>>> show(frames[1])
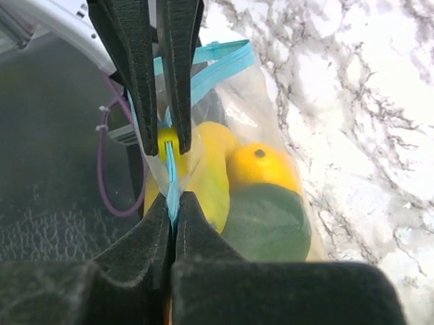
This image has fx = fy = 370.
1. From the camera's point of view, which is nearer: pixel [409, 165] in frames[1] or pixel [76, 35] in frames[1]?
Pixel [76, 35] in frames[1].
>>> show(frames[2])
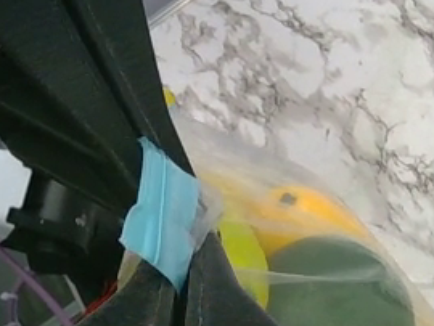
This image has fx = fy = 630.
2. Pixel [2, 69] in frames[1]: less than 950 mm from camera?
Yep.
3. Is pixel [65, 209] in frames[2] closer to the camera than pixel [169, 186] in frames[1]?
Nope.
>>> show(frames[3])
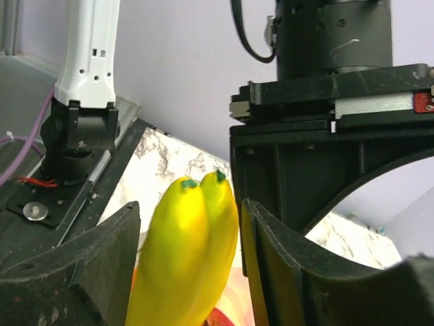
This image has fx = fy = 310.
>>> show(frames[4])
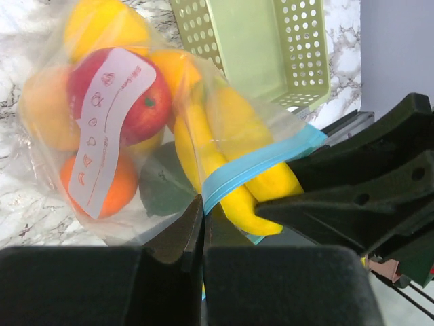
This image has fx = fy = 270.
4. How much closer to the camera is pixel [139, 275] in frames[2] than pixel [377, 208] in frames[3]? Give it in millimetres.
741 mm.
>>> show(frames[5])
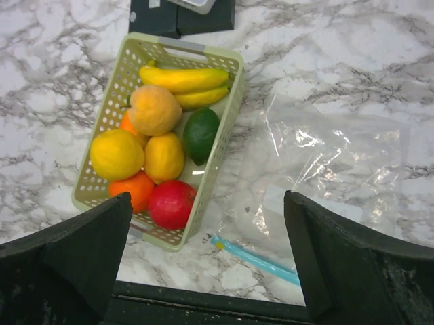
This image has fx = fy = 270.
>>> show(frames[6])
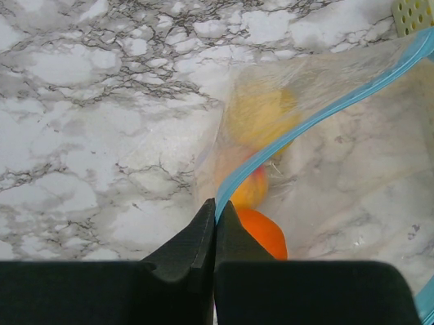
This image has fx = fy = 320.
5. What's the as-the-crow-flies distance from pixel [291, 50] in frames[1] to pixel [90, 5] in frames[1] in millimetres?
440 mm.
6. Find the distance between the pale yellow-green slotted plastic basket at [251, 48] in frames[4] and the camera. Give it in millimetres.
423 mm.
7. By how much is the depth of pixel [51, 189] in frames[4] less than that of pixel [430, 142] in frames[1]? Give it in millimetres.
175 mm.
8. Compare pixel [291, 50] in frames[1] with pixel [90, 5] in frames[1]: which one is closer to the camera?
Pixel [90, 5] in frames[1].
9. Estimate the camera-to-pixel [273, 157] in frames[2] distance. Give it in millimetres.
606 mm.
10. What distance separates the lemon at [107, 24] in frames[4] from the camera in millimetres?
236 mm.
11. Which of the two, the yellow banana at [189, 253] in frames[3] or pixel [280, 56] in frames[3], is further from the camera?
Pixel [280, 56] in frames[3].
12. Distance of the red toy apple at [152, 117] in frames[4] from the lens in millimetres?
200 mm.
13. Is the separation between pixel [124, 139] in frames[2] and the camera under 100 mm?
Nope.
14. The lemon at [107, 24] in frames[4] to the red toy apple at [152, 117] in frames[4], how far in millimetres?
109 mm.
